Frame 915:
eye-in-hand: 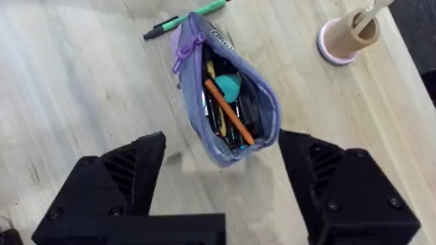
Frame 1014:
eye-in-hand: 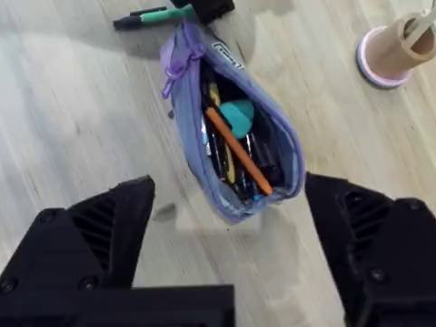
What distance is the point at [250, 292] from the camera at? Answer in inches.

15.0 inches.

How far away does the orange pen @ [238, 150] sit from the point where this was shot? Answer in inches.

13.8 inches.

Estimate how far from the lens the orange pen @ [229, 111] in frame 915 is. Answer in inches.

13.9 inches.

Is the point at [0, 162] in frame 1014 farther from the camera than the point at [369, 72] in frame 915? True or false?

False.

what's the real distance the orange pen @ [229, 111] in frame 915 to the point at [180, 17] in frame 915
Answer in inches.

6.8 inches.

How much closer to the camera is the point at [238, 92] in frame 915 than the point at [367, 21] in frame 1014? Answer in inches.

3.0 inches.

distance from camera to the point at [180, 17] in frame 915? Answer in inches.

15.4 inches.

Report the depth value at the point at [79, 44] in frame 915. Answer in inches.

14.5 inches.

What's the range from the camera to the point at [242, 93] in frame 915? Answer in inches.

14.4 inches.

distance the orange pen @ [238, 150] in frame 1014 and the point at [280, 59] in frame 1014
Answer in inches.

5.7 inches.

